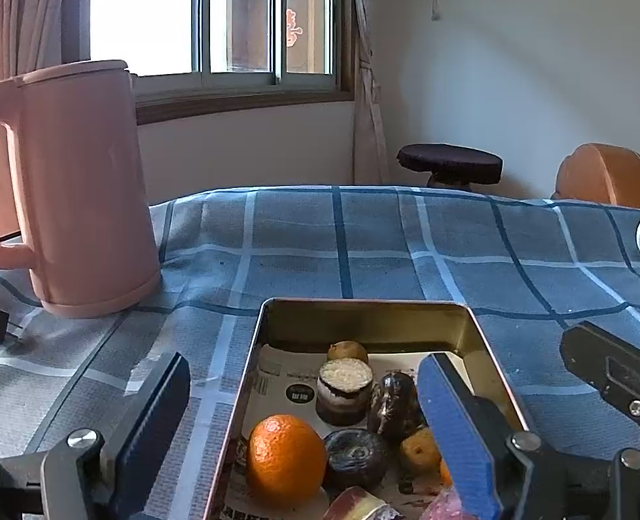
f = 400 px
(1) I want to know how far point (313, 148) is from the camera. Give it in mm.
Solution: 2125 millimeters
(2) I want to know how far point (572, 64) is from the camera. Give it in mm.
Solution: 1921 millimeters
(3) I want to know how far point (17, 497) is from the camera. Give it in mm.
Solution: 59 millimeters
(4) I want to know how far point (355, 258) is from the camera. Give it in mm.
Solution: 429 millimeters
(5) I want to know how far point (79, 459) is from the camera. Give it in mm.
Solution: 68 millimeters
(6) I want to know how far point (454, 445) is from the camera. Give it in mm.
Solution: 91 millimeters
